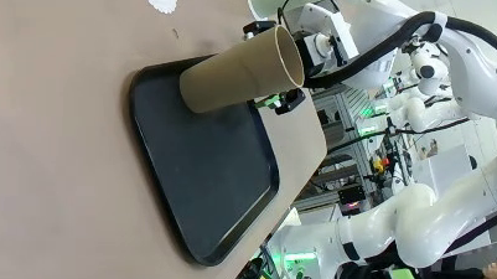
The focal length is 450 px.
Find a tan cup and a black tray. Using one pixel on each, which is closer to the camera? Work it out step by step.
Tan cup: pixel (262, 67), depth ≈ 55.0 cm
Black tray: pixel (212, 160), depth ≈ 64.1 cm
Compare the depths: 55.0 < 64.1
Answer: tan cup
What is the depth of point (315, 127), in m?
1.174
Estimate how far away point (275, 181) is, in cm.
80.2
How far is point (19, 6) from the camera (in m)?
0.380
